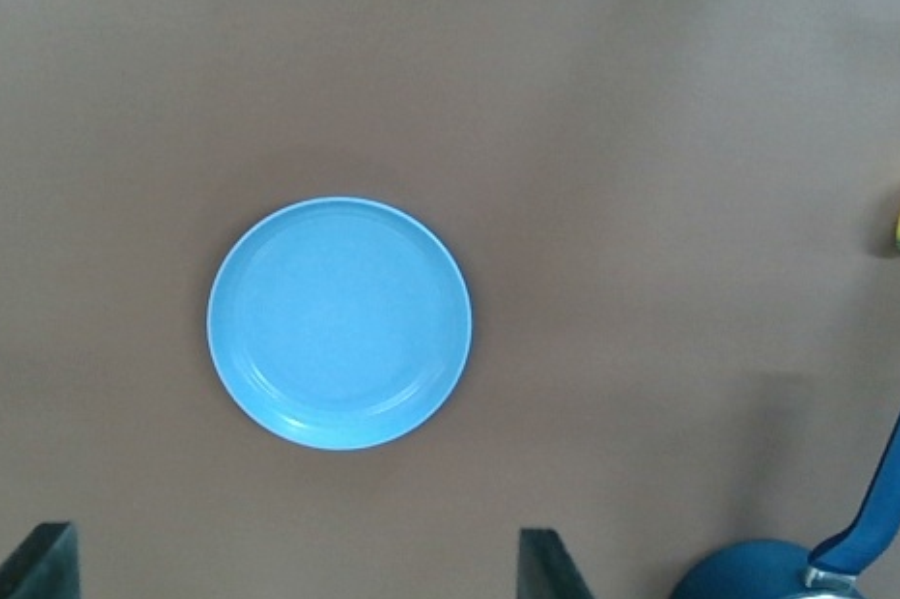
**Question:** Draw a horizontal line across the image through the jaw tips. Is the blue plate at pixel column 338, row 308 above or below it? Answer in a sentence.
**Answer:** In the image, the blue plate at pixel column 338, row 308 is above the jaw tips.

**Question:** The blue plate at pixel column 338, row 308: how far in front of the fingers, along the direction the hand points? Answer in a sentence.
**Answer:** The gripper's remaining advance to be level with the blue plate at pixel column 338, row 308 is 0.416 m.

